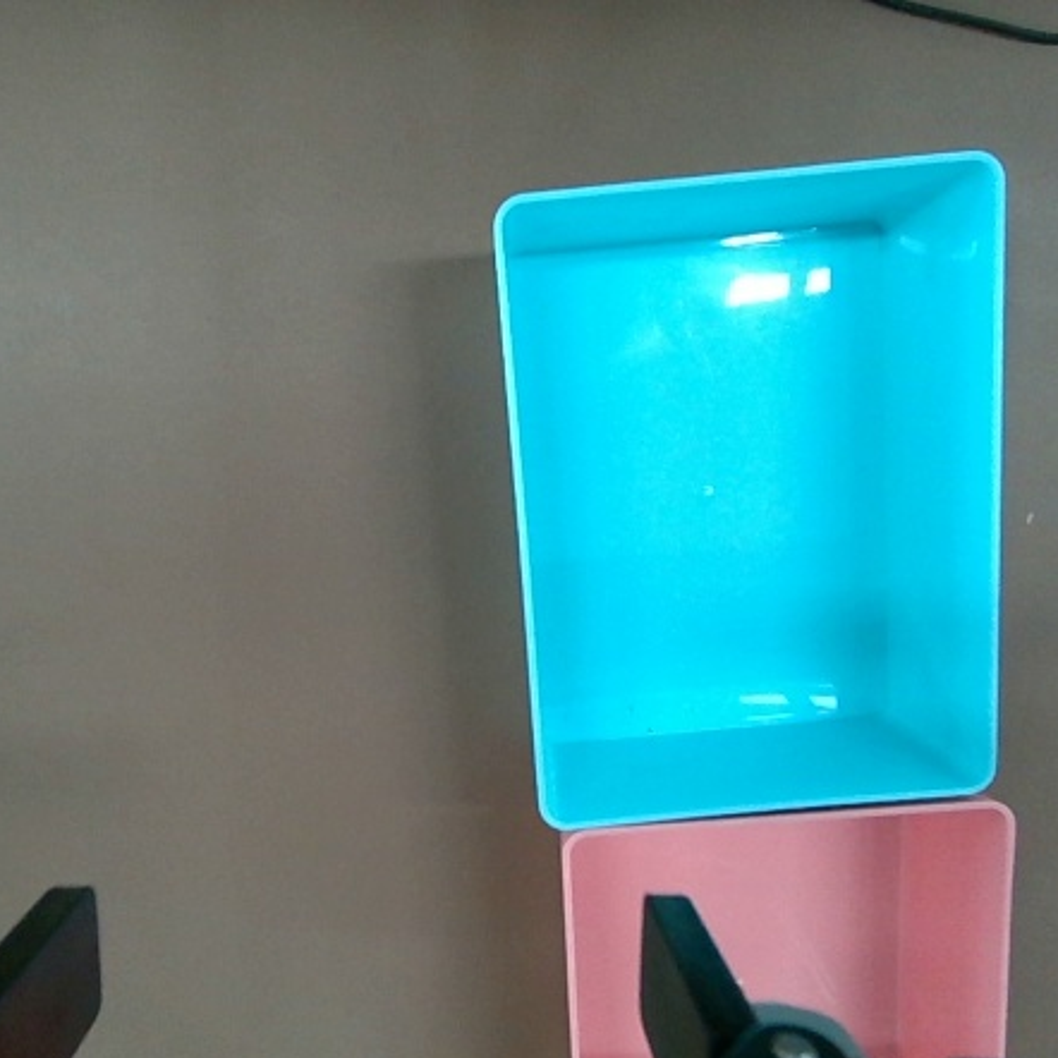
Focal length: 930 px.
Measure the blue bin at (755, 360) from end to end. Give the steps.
True size ≈ 32.2 cm
Endpoints: (746, 175), (796, 807)
Size in the image = √((796 - 746)² + (807 - 175)²) = 634 px
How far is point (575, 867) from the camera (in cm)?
59.9
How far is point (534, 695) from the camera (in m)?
0.479
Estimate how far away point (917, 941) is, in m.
0.587
